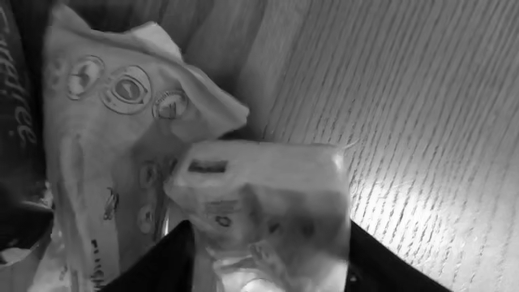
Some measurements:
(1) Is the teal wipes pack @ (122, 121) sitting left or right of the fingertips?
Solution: left
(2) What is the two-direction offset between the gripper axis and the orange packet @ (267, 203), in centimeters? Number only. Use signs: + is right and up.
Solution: [0.3, 2.6]
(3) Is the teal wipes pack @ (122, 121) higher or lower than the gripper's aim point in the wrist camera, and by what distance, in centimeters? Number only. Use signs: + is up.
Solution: 4.2
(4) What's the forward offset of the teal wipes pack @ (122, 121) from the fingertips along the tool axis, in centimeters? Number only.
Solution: 0.9
